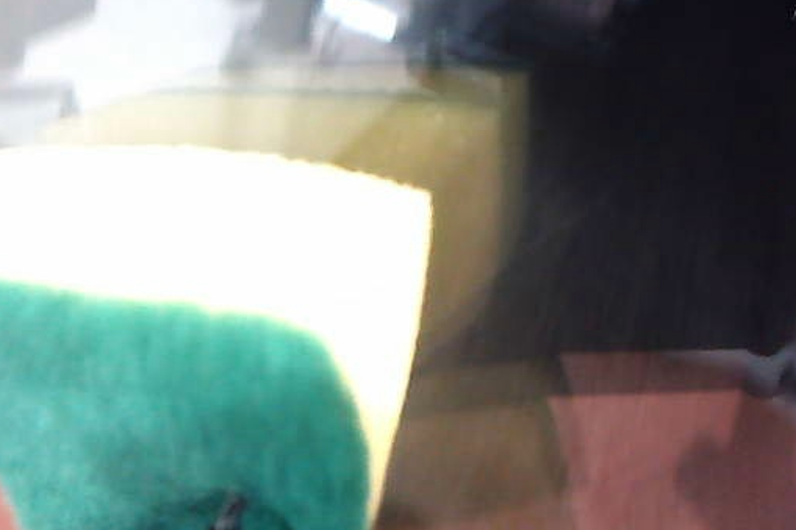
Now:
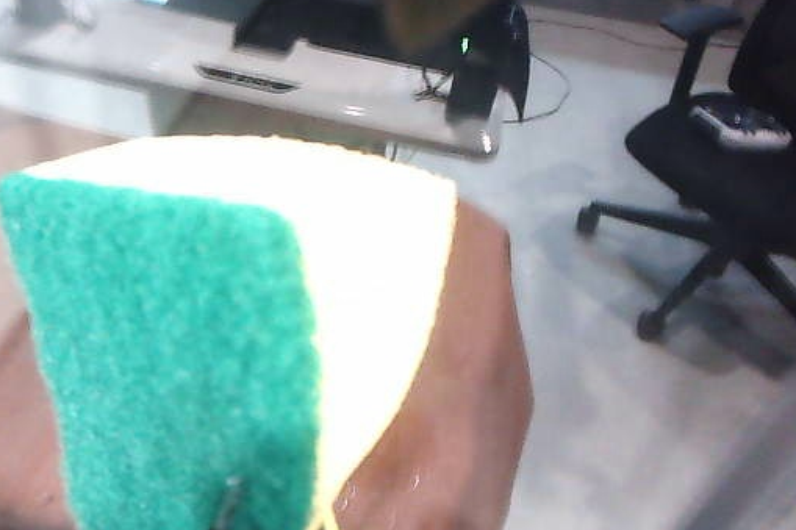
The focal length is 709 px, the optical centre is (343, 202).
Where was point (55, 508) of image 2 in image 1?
out of view
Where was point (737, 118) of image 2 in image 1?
out of view
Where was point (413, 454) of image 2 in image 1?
out of view
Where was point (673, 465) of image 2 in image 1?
out of view
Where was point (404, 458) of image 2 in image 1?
out of view
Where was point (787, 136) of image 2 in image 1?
out of view
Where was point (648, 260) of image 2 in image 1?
out of view
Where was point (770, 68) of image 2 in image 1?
out of view
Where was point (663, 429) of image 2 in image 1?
out of view
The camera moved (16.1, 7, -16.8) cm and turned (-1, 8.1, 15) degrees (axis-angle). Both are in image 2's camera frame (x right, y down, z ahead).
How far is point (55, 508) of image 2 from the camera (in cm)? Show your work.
Same point in image 1: out of view, so can't triangulate
Depth ≈ 51.8 cm
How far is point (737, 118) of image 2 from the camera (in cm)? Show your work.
Same point in image 1: out of view, so can't triangulate
Depth ≈ 160.1 cm
